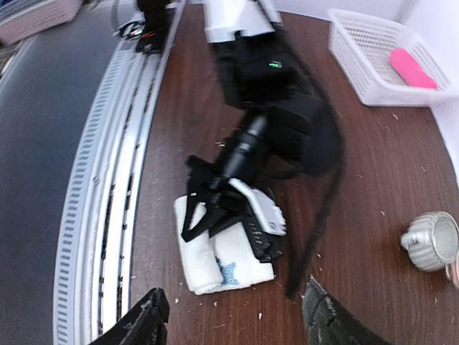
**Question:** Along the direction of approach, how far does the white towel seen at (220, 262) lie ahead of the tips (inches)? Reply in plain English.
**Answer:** Measured along the approach axis, the fingertips are short of the white towel seen at (220, 262) by 6.8 in.

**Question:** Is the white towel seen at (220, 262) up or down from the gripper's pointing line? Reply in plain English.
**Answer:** For pointing at the white towel seen at (220, 262), the required vertical shift in gripper coordinates is down.

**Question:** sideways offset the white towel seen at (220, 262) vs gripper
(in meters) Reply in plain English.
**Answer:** For the fingers to line up with the white towel seen at (220, 262), the hand should shift 0.019 m to the left.

